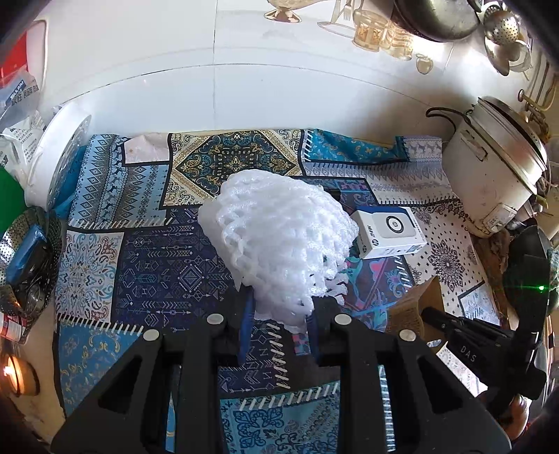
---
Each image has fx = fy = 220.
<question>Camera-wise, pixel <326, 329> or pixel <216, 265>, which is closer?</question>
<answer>Pixel <326, 329> is the nearer one.</answer>
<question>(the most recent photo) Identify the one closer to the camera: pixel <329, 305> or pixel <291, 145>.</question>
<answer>That would be pixel <329, 305>.</answer>
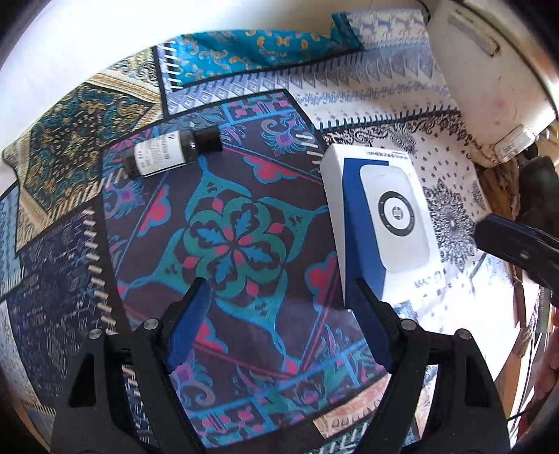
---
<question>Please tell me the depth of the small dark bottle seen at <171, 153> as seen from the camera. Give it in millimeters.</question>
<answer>131 mm or so.</answer>
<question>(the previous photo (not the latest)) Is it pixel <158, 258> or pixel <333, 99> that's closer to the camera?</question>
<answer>Pixel <158, 258> is in front.</answer>
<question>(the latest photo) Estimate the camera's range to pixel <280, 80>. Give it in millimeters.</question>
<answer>Depth: 202 mm.</answer>
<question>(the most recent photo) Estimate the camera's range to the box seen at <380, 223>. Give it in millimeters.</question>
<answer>It's about 126 mm away.</answer>
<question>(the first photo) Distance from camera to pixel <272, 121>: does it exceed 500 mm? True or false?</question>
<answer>false</answer>
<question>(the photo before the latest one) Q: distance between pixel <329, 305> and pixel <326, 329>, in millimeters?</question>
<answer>Somewhere around 16 mm.</answer>
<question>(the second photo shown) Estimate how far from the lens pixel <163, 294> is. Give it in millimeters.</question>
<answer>I'd say 121 mm.</answer>
